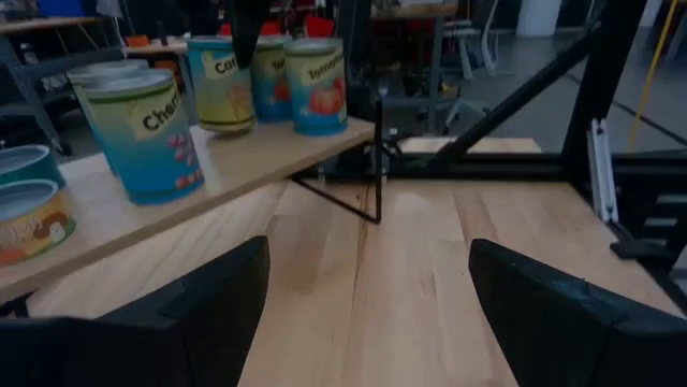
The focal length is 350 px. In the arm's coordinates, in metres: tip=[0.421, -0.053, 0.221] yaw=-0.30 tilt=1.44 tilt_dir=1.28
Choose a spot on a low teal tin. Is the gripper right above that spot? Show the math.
Low teal tin: at (27, 161)
Going straight down, the gripper lands: below the image
Gap right in the image ≈ -0.299 m
Gap up in the image ≈ 0.199 m
Image right, in the arm's axes = (cos(yaw), sin(yaw)) = (cos(-0.30), sin(-0.30)) = (0.955, -0.296)
Image up, in the arm's axes = (-sin(yaw), cos(yaw)) = (0.296, 0.955)
Move = gap right * image right + gap up * image up = -0.299 * (0.955, -0.296) + 0.199 * (0.296, 0.955) = (-0.227, 0.279) m
Goal = tip + move = (0.421, -0.053) + (-0.227, 0.279) = (0.194, 0.226) m
Length of the move = sqrt((-0.227)^2 + 0.279^2) = 0.360 m
Lined up (within 0.02 m)? 0.360 >= 0.02, so no
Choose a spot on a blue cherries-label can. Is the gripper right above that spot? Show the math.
Blue cherries-label can: at (140, 114)
Going straight down, the gripper lands: below the image
Gap right in the image ≈ -0.169 m
Gap up in the image ≈ 0.173 m
Image right, in the arm's axes = (cos(yaw), sin(yaw)) = (cos(-0.30), sin(-0.30)) = (0.955, -0.296)
Image up, in the arm's axes = (-sin(yaw), cos(yaw)) = (0.296, 0.955)
Move = gap right * image right + gap up * image up = -0.169 * (0.955, -0.296) + 0.173 * (0.296, 0.955) = (-0.110, 0.215) m
Goal = tip + move = (0.421, -0.053) + (-0.110, 0.215) = (0.311, 0.162) m
Length of the move = sqrt((-0.110)^2 + 0.215^2) = 0.242 m
Lined up (within 0.02 m)? 0.242 >= 0.02, so no
